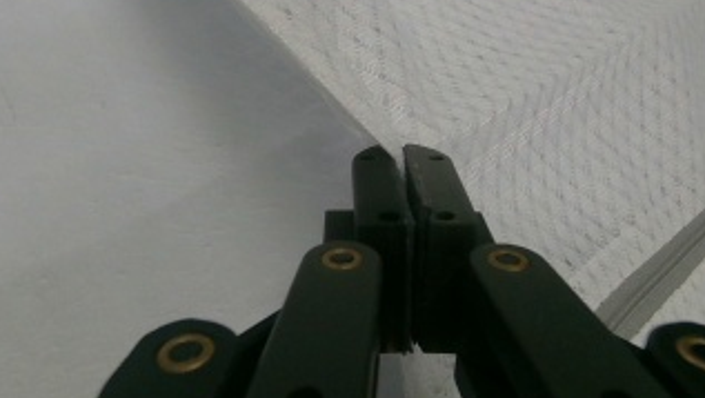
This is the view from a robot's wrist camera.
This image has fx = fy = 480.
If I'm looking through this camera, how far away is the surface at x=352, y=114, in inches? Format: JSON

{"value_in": 4.9}

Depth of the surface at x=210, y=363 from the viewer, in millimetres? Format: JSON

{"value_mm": 59}

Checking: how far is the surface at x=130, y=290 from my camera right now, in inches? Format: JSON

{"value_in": 4.3}

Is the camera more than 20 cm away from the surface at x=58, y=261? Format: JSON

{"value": false}

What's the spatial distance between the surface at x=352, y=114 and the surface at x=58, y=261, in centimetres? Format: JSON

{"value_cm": 7.6}

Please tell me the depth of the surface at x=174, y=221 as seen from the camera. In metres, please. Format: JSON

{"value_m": 0.117}

